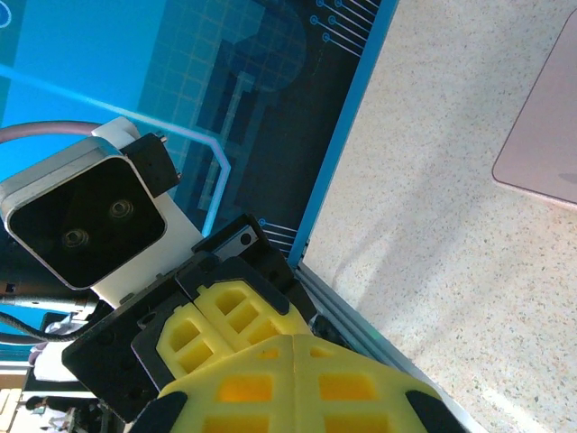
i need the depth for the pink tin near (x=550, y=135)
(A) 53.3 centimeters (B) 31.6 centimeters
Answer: B
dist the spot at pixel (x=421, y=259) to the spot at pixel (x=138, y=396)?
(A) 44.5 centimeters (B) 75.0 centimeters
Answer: A
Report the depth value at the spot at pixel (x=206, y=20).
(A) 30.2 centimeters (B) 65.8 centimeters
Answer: B
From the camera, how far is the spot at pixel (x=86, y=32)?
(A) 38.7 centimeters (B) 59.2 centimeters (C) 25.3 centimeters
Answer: B
